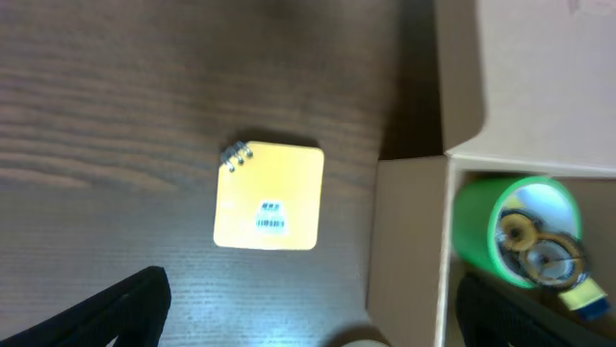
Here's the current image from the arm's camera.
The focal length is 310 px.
### Once the photo is flipped top to bottom, which side of the frame holds the green roll at (533, 193), right or left?
right

### Suppose the image were accidentally flipped top-to-bottom. On which side of centre would the box at (526, 49) then be, right or left?
right

### If every pixel's x were replaced by width minus x, which side would the box at (526, 49) land on, left or right?
left

